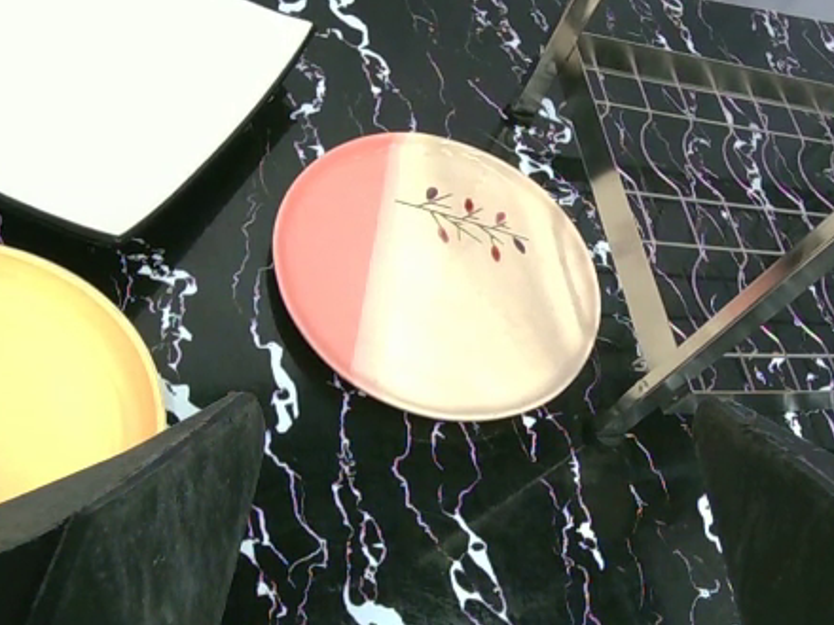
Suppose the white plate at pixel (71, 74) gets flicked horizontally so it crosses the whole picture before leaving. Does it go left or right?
right
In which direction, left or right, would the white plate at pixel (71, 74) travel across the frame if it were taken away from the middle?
left
